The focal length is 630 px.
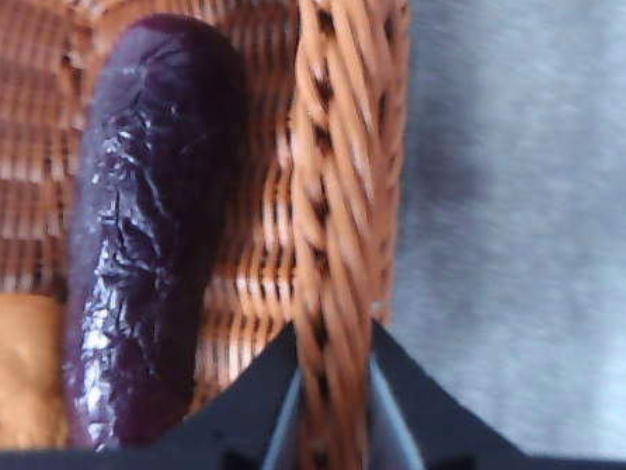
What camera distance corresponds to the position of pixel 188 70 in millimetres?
170

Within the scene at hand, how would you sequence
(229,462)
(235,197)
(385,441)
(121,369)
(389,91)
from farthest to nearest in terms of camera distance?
(235,197), (121,369), (389,91), (385,441), (229,462)

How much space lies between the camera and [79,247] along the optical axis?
0.17 meters

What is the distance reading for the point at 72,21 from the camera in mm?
243

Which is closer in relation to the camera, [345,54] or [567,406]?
[345,54]

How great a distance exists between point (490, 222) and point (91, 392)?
11.5 cm

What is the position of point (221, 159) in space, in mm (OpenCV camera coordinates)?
(-26, -21, 177)

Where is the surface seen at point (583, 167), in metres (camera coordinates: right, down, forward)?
(0.071, -0.018, 0.163)

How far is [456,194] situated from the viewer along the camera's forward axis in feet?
0.60

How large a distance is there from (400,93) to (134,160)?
0.07m

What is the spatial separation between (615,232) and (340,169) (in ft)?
0.29

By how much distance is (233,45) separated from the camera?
20.2 centimetres

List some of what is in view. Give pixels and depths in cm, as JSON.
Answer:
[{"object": "eggplant", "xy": [146, 240], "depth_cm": 16.7}]

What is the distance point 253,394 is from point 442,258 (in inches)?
3.95

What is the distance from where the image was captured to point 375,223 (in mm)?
117

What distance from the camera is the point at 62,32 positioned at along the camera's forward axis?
24.2 cm

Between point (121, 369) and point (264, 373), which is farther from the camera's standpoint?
point (121, 369)

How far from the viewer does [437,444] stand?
0.08 m
